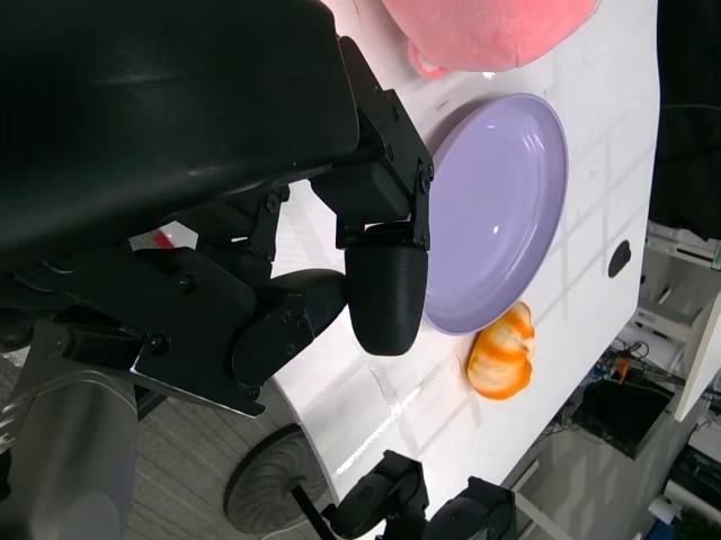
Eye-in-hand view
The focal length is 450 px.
Query: Is a plate visible? True or false?
Result: true
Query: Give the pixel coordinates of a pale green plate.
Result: I can't spot any pale green plate.
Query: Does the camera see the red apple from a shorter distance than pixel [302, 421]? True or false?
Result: I don't see a red apple.
